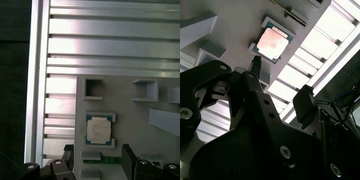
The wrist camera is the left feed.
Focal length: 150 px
Find the depth of the cpu at (99, 129). Give it in mm.
269 millimeters
how far away is the spot at pixel (166, 27) from the camera in this shot
Give it in mm.
299 millimeters
I want to know how far the spot at pixel (162, 150) is from the camera. Give it in mm.
283 millimeters
The spot at pixel (155, 50) vs the spot at pixel (153, 91): how much deeper into the scene is the first? Give it in mm.
41 millimeters
Depth to the spot at pixel (101, 69), please. Give it in mm.
297 millimeters
